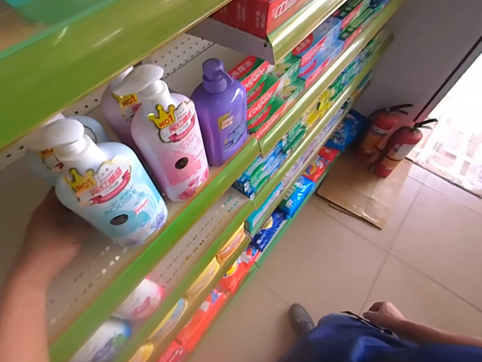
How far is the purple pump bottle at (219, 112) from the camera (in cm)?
42.6
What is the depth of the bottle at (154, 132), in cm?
35.8
